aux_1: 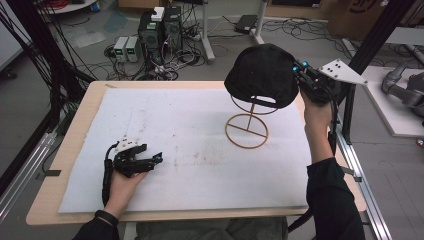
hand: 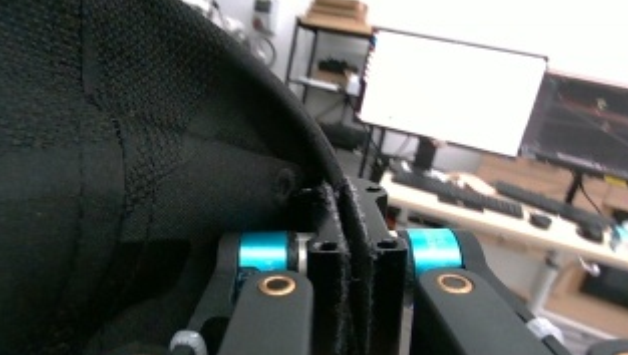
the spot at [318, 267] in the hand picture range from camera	0.3 ft
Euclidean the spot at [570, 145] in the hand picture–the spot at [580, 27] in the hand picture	4.3 ft
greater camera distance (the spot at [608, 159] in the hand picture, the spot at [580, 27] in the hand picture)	the spot at [580, 27] in the hand picture
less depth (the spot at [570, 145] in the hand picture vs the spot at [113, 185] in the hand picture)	the spot at [113, 185] in the hand picture
